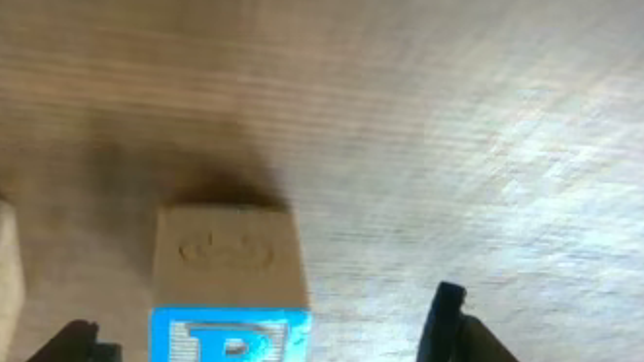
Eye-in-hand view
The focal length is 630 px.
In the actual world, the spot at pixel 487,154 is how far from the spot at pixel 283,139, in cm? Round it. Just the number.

5

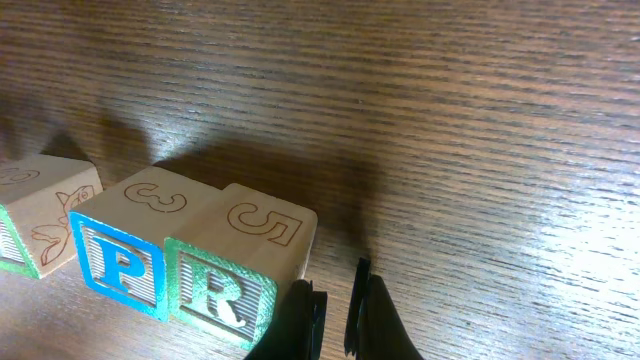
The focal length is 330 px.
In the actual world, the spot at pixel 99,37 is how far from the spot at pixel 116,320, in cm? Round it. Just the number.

14

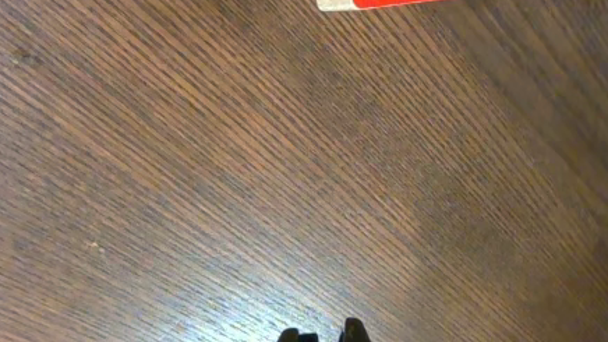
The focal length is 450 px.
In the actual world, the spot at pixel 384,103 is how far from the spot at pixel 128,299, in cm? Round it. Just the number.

11

